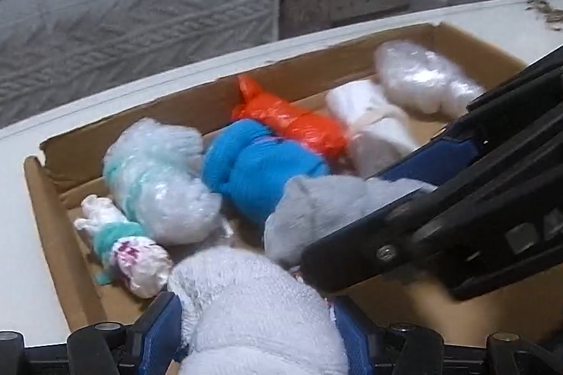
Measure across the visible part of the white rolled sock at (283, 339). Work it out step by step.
True span ≈ 4.2 cm
Opposite edges: (188, 349), (340, 334)
Span in the image = √((340 − 188)² + (349 − 334)²) = 153 px
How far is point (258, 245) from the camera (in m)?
0.24
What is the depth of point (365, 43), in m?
0.33
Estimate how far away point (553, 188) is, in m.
0.08
